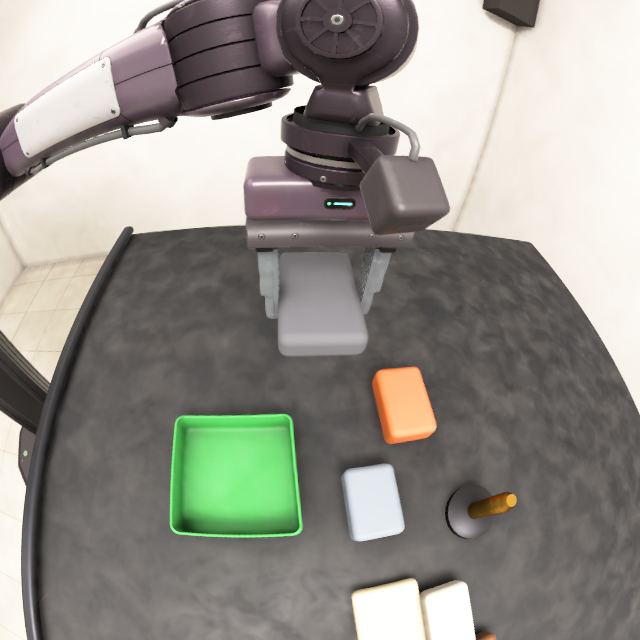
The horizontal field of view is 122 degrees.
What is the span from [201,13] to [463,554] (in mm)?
496

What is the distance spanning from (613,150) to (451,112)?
0.903 meters

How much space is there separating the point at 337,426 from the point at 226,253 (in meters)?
0.369

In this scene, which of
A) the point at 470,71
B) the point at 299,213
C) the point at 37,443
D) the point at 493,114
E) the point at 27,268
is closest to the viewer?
the point at 299,213

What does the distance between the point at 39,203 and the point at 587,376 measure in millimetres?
2629

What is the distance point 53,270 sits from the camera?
155.8 cm

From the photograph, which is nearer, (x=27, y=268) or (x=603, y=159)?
(x=603, y=159)

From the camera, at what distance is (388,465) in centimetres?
28.7

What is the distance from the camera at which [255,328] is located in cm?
42.6

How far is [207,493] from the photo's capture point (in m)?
0.271

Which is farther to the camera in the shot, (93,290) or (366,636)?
(93,290)

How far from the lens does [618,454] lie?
0.999 ft

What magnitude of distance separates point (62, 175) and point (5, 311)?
3.421 feet

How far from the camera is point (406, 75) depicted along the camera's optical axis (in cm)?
110.7

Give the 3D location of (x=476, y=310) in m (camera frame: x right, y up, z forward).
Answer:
(0.282, 0.017, 0.493)

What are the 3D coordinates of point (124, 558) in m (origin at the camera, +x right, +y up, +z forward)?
(-0.212, -0.258, 0.204)

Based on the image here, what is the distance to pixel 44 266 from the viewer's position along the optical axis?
1.580 m

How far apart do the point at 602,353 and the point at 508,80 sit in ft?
5.081

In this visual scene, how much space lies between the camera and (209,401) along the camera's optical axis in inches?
13.62

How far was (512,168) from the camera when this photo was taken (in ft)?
4.015

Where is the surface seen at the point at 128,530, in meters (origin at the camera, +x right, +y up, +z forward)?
(-0.211, -0.232, 0.227)

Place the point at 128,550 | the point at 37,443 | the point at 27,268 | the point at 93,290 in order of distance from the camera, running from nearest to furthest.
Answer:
the point at 128,550 < the point at 37,443 < the point at 93,290 < the point at 27,268

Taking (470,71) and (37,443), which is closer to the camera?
(37,443)
